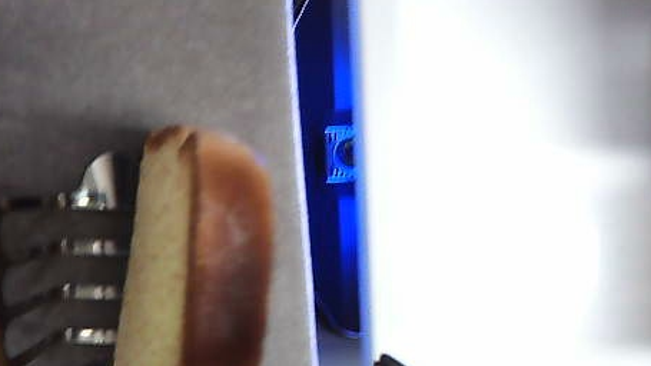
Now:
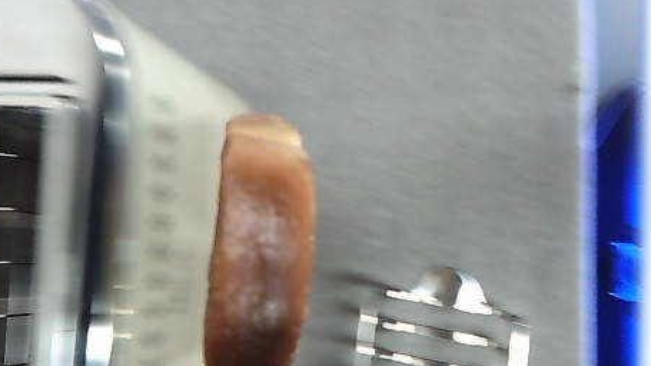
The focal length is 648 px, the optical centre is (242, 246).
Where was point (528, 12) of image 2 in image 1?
out of view
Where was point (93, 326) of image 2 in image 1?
out of view
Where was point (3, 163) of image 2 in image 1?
out of view
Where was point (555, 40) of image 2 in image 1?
out of view
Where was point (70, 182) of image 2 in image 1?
out of view
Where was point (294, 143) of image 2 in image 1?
moved
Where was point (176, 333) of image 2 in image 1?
out of view
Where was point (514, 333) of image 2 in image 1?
hidden
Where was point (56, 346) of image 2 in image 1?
out of view
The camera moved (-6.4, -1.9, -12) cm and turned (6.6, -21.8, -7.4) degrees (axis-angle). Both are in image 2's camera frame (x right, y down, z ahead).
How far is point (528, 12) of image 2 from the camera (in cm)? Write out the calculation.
Match in image 1: out of view, so can't triangulate
Estimated depth ≈ 37.6 cm
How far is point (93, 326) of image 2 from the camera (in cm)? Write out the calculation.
Match in image 1: out of view, so can't triangulate
Estimated depth ≈ 26.7 cm
